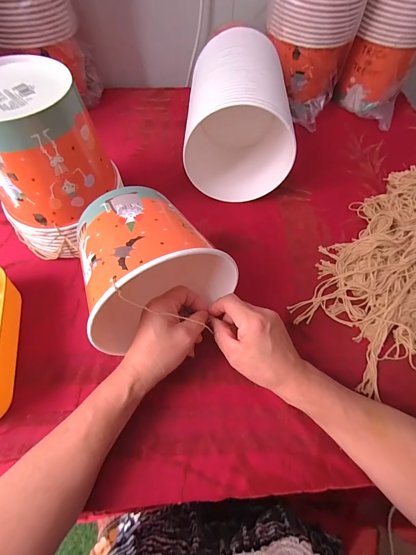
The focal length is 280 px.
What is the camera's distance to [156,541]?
9.65 inches

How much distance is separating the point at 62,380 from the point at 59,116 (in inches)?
11.84

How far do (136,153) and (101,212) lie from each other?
30.3 cm

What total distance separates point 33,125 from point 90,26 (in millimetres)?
461

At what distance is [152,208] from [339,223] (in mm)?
331

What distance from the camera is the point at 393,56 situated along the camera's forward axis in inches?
21.04

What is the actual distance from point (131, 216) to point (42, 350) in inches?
8.25

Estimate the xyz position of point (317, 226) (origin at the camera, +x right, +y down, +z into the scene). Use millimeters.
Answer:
(184, -86, 467)

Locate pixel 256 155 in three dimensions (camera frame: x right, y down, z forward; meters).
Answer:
(0.083, -0.210, 0.478)

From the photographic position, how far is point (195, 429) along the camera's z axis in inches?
12.37

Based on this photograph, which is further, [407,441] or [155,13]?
[155,13]

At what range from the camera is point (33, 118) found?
292 millimetres

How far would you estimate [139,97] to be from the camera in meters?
0.647

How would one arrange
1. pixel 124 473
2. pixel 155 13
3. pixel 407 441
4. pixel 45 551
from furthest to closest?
pixel 155 13
pixel 124 473
pixel 407 441
pixel 45 551

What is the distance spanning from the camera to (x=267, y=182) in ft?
1.515

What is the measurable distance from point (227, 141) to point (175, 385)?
1.310ft

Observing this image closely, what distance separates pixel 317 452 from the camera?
30.2 centimetres

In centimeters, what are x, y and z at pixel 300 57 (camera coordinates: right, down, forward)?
(17.8, -42.4, 53.3)

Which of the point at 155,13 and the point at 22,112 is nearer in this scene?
the point at 22,112

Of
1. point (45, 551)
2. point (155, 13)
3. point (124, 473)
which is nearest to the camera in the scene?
point (45, 551)

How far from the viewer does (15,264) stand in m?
0.407

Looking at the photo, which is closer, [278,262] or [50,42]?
[278,262]

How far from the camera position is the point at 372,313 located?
381 mm
